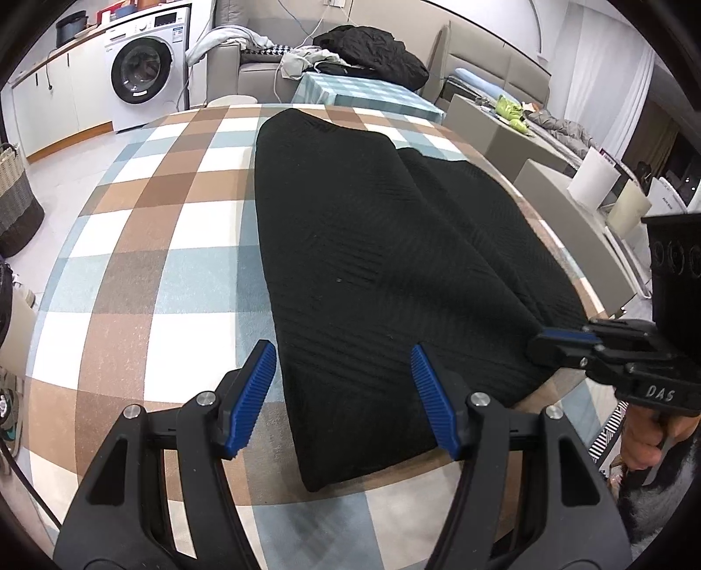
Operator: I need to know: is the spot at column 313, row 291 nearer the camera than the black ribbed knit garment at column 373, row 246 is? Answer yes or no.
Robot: Yes.
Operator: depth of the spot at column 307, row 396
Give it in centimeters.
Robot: 14cm.
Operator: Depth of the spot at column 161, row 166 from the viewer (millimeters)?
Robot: 306mm.
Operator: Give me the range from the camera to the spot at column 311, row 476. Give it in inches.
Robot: 5in.
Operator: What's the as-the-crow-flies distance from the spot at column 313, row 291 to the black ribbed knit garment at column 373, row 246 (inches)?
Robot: 3in.
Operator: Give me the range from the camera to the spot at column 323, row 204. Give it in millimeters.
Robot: 258mm.
